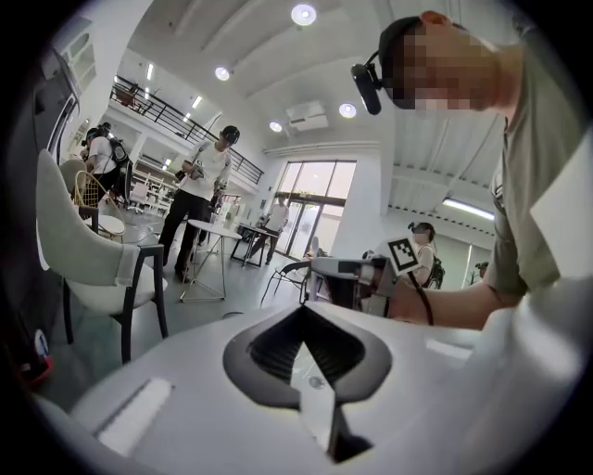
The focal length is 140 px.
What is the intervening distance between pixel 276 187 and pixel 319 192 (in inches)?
77.10

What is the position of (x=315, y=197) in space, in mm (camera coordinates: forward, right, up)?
(5200, 590, 1501)

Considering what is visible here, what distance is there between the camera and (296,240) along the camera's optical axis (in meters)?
5.332

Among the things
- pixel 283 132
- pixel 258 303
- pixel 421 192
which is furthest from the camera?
pixel 283 132

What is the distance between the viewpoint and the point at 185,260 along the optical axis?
4.065ft

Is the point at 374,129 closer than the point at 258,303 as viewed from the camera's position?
No

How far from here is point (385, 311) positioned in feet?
0.639

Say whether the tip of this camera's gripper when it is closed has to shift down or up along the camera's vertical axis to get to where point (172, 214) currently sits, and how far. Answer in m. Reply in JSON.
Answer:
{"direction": "up", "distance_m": 0.272}

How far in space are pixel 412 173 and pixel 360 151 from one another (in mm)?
3194

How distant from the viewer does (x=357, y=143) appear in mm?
4004

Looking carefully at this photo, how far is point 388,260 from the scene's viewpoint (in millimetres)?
201

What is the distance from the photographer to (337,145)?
14.407 feet

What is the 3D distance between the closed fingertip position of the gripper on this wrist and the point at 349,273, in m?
0.127

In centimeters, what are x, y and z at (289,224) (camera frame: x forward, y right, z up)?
(554.3, -41.4, 50.0)

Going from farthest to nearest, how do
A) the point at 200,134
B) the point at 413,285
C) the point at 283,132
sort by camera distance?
the point at 283,132 → the point at 200,134 → the point at 413,285

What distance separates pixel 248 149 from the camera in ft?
17.836

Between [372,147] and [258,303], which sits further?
[372,147]

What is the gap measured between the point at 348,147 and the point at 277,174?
318.2 cm

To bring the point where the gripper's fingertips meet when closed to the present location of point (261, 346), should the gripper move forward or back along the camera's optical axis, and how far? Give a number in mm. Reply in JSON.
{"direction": "back", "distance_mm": 46}

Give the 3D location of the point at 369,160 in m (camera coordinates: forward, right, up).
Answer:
(4.194, 2.374, 2.599)

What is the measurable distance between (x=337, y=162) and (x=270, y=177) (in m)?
3.045

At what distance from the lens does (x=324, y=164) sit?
5308 mm

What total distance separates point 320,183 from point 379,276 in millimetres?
5509

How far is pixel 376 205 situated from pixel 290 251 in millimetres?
3413

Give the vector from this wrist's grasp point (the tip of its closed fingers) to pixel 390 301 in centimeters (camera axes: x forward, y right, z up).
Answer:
(9.9, 15.1, -6.2)

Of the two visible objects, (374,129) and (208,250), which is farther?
(374,129)

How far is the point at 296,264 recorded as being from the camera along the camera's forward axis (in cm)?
146.0
